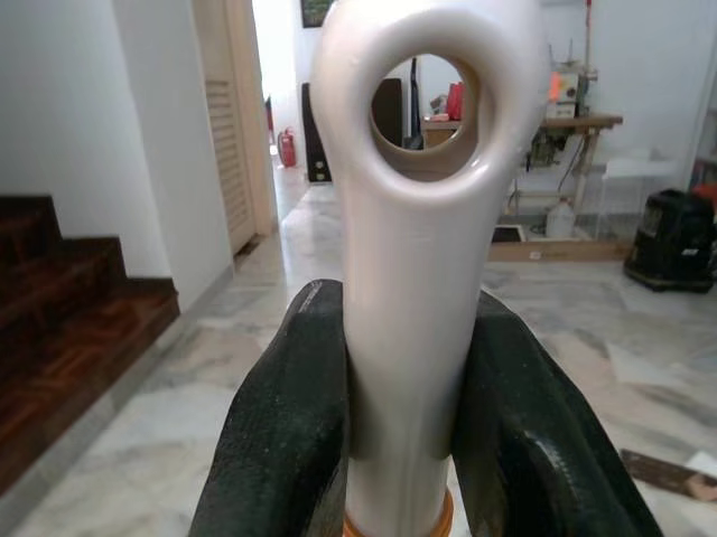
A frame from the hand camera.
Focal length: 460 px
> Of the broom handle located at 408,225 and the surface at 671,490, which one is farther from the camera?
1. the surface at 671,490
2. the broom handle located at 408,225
1.
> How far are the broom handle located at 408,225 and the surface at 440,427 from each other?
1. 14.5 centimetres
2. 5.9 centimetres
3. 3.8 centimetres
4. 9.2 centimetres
3.
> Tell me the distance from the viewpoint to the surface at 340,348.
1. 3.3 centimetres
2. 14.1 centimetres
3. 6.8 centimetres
3.
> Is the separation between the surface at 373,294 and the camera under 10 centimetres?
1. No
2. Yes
2.
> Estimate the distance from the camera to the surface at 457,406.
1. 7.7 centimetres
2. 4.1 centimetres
1.
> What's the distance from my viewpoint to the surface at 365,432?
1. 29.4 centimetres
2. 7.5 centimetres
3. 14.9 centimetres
2.
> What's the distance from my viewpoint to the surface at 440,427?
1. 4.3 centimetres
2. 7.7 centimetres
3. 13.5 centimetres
2.
